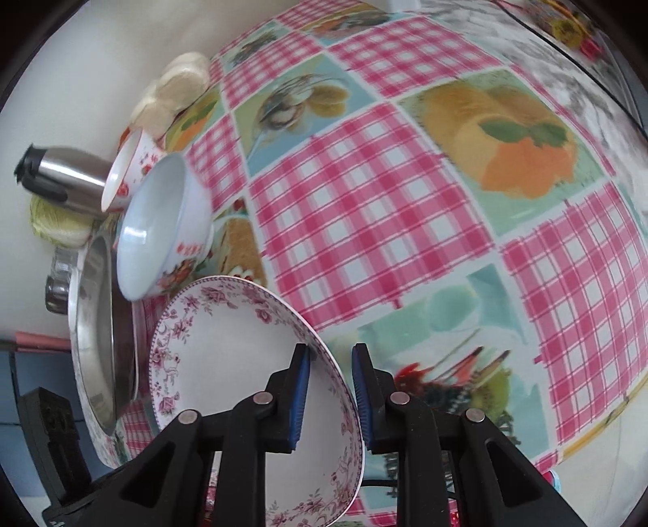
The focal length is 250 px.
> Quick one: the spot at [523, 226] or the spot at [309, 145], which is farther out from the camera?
the spot at [309, 145]
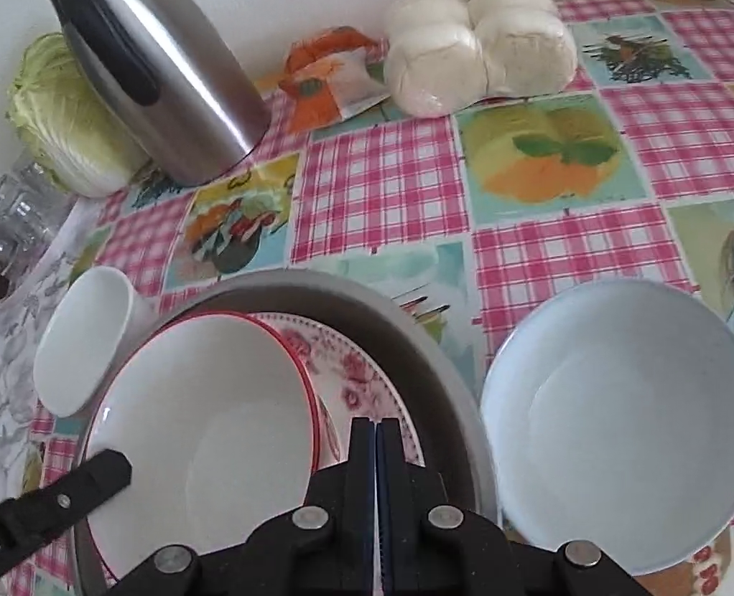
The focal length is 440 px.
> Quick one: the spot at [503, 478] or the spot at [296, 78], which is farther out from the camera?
the spot at [296, 78]
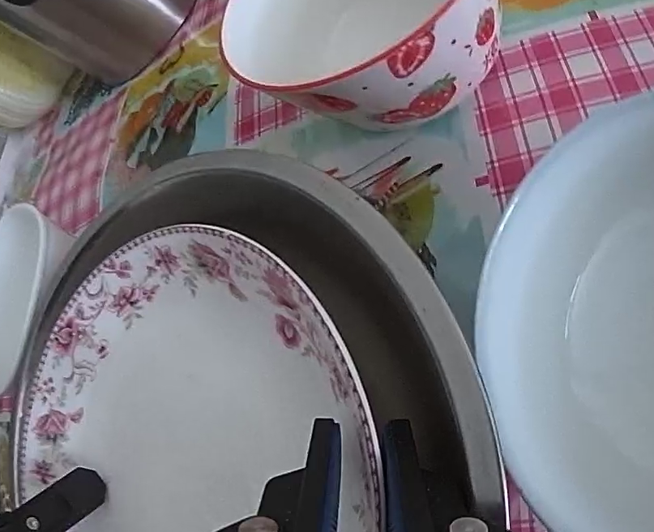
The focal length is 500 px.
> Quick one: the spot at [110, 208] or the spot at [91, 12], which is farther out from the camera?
the spot at [91, 12]
